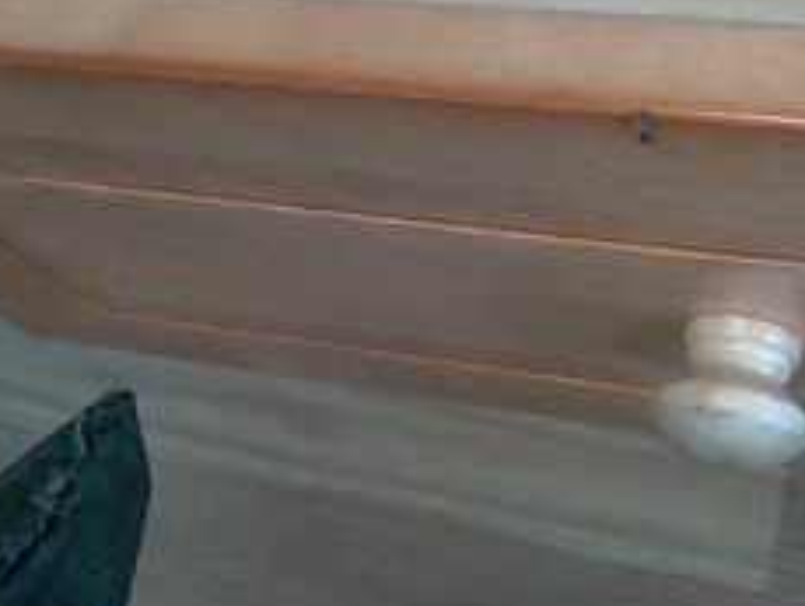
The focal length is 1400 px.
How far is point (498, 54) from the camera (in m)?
0.173
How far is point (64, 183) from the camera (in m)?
0.232
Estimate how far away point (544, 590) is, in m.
0.548
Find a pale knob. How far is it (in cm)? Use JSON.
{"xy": [736, 415], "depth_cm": 20.7}
